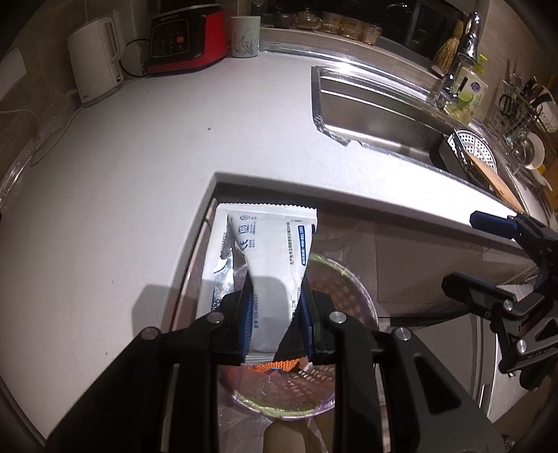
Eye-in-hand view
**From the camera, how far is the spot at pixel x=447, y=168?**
52.4 centimeters

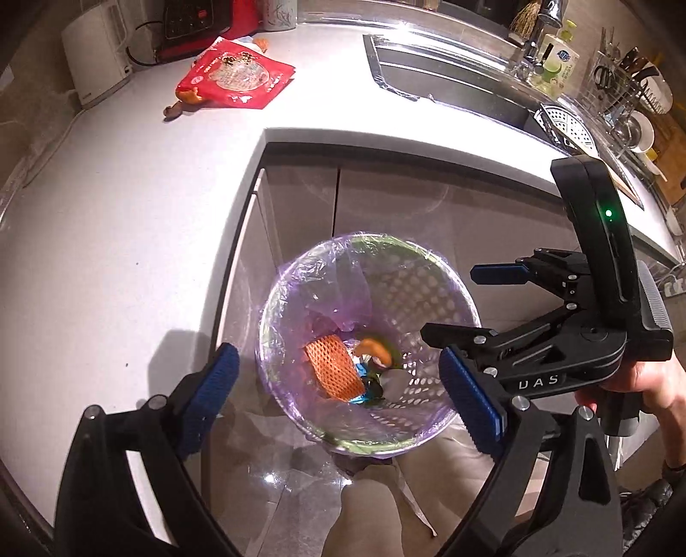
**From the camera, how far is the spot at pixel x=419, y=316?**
40.2 centimeters

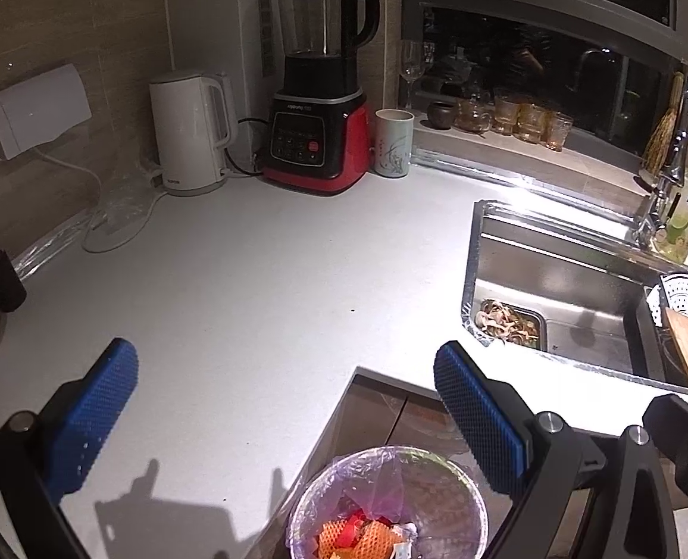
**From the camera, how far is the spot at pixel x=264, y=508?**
29.0 centimeters

